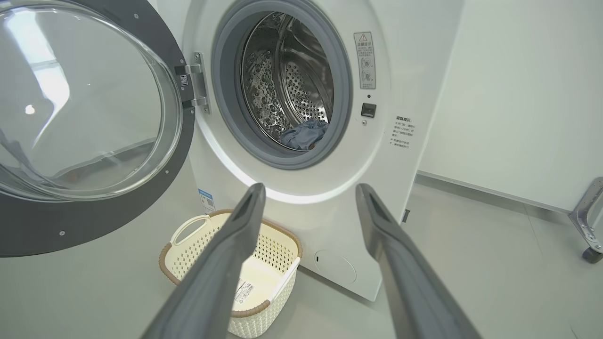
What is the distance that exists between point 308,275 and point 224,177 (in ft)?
1.06

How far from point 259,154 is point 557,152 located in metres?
0.93

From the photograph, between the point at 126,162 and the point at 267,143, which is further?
the point at 267,143

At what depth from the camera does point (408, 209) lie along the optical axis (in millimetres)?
830

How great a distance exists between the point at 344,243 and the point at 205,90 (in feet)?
1.43

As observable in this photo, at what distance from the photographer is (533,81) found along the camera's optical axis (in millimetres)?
688

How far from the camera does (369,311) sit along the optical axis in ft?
1.71

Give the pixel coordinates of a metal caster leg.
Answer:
(589, 226)

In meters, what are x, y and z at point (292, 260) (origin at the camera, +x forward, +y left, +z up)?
(0.548, 0.018, -0.218)

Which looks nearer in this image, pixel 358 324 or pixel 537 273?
pixel 358 324

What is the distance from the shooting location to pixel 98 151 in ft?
1.24

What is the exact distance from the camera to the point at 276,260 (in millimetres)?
592

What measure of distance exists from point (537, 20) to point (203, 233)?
3.575 ft

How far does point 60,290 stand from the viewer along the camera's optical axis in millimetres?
531

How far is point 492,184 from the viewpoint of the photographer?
0.85 meters

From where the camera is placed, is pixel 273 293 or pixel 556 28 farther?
pixel 556 28

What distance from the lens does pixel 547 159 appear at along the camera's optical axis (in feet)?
2.40

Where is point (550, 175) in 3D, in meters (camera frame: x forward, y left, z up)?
(0.745, -0.832, -0.027)

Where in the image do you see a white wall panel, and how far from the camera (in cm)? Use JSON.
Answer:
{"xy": [517, 94], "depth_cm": 71.5}
